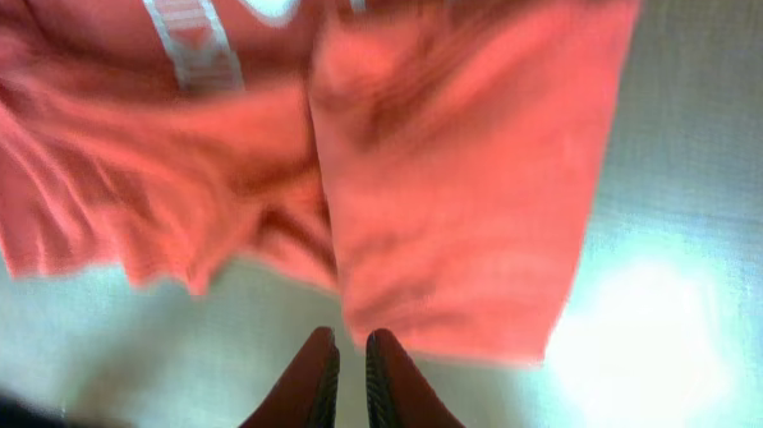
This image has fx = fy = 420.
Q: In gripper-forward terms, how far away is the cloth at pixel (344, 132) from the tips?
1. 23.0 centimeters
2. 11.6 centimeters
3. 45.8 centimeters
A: 2
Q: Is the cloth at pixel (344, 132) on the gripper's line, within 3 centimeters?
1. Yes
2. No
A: 1
